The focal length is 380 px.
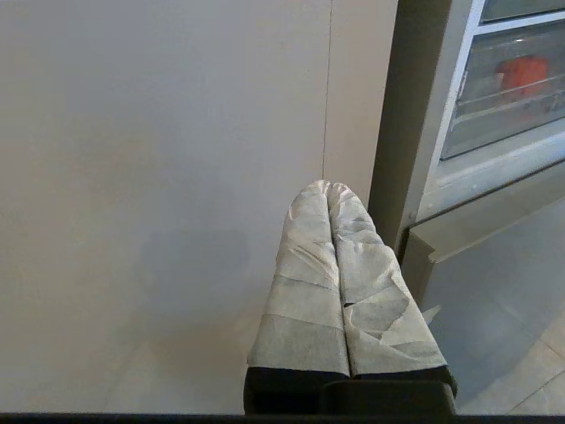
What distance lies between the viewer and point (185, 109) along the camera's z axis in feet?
0.868

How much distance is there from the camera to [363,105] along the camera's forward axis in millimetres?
358

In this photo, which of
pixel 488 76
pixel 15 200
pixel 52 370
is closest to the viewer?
pixel 15 200

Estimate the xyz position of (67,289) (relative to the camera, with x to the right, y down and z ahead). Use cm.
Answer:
(-15.5, 5.6, 28.3)

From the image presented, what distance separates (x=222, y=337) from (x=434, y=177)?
309mm

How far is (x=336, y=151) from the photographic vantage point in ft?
1.215

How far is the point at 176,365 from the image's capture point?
0.400 meters

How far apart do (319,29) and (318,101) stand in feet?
0.184

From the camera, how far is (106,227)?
275mm

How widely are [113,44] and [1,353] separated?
22.7 centimetres

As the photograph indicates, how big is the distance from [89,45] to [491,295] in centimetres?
62.7

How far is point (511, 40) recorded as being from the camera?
429 mm

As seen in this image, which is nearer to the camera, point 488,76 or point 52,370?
point 52,370

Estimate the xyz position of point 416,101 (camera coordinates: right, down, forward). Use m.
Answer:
(0.137, -0.114, 0.402)

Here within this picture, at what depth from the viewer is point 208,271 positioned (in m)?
0.356

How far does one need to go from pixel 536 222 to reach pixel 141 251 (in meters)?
0.510

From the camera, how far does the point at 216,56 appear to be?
259 millimetres

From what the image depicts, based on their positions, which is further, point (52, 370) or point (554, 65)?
point (554, 65)

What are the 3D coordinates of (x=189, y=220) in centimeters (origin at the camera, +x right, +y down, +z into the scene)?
(-7.5, 0.7, 31.4)

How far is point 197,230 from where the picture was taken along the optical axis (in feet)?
1.064

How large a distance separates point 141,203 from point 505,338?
0.861 metres

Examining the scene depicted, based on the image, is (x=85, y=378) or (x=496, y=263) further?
(x=496, y=263)

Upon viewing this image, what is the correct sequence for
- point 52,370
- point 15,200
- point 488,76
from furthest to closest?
point 488,76, point 52,370, point 15,200
